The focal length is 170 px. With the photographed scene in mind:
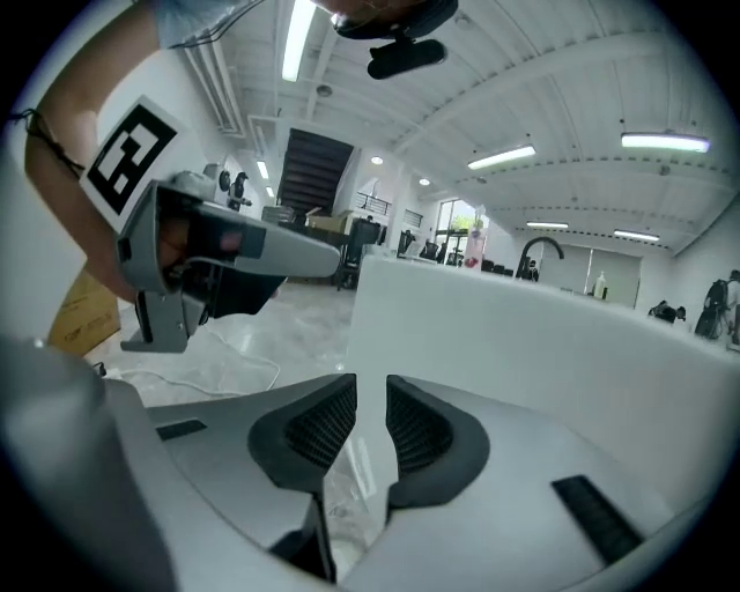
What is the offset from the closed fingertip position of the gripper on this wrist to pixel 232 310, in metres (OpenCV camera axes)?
(-0.122, -0.033, 0.029)

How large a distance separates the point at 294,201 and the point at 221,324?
4.01 meters

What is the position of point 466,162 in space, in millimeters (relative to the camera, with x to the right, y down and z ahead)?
(1870, -2512, 2757)

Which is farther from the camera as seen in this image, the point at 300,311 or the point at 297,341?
the point at 300,311

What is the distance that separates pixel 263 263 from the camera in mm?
107

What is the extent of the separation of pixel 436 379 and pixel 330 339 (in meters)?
1.05

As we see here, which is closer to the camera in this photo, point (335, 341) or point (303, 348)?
point (303, 348)

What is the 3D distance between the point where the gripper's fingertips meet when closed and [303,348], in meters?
0.99

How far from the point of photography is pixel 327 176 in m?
3.49

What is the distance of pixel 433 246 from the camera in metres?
4.12

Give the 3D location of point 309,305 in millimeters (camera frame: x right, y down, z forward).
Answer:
(-658, 177, 1751)

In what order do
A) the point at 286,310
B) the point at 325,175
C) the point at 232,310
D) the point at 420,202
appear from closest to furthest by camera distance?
the point at 232,310, the point at 286,310, the point at 325,175, the point at 420,202

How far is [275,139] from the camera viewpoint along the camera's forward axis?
8.488 ft

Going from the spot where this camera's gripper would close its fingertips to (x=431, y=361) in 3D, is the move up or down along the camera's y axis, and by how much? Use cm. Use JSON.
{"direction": "down", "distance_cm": 3.9}

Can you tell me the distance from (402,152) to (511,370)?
393.4 cm

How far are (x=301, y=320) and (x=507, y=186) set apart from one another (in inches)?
185.33

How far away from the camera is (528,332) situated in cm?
10.7

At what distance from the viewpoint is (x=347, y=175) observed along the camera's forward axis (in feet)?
11.26

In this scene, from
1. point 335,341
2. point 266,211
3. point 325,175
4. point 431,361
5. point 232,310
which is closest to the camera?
point 232,310

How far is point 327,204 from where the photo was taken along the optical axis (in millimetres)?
4263

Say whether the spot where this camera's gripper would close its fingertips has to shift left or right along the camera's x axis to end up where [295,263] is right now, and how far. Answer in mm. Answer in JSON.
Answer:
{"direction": "left", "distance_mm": 49}

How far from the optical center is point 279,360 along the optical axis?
2.602ft

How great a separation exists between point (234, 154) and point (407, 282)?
5.30 metres

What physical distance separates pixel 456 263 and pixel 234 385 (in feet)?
18.04

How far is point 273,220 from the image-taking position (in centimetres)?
256.0

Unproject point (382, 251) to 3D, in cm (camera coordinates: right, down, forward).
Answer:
(16.1, -61.2, 279.9)
